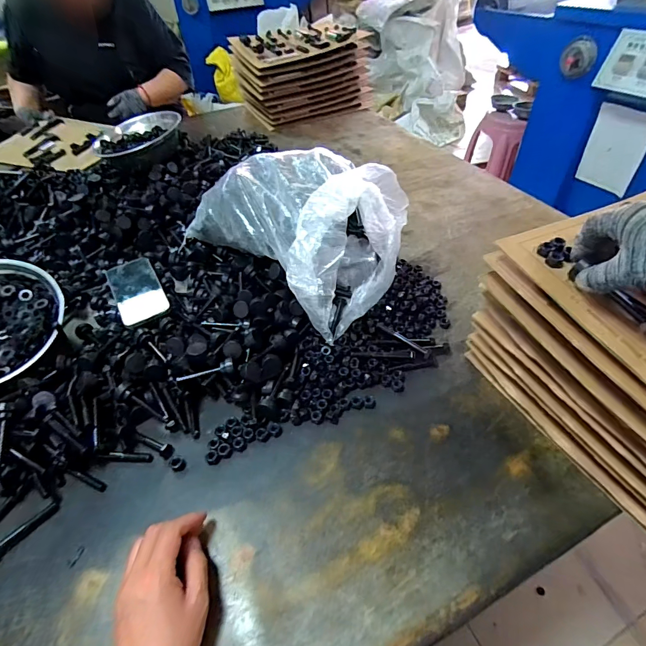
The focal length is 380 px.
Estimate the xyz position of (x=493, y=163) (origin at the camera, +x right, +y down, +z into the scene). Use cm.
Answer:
(84.2, -78.8, 189.0)

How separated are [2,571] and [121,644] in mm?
191

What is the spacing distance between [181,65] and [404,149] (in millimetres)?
946

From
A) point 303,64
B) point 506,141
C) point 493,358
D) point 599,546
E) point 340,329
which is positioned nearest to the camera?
point 493,358

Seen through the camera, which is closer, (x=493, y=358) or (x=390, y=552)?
(x=390, y=552)

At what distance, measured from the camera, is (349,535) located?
1.355 ft

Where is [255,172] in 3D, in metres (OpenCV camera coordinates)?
(-0.111, -0.246, 0.627)

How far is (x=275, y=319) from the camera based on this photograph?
55.8cm

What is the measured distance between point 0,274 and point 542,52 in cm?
185.3

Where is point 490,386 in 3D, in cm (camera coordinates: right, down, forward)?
(23.1, 8.8, 52.9)

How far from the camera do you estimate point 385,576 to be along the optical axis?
1.259ft

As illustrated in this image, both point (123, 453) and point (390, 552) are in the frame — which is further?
point (123, 453)

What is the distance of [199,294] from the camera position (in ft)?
2.179

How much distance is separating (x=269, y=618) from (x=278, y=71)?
1.272 m

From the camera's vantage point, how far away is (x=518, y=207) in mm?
821

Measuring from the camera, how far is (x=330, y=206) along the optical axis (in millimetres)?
541

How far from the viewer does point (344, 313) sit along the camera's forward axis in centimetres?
58.9

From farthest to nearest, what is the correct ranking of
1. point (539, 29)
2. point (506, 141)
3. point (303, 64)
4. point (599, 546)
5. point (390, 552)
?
point (506, 141), point (539, 29), point (303, 64), point (599, 546), point (390, 552)

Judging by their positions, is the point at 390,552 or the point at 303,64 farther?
the point at 303,64

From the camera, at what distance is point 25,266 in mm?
620

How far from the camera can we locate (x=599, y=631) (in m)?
0.899

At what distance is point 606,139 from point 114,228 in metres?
1.661

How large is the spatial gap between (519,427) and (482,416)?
0.044m
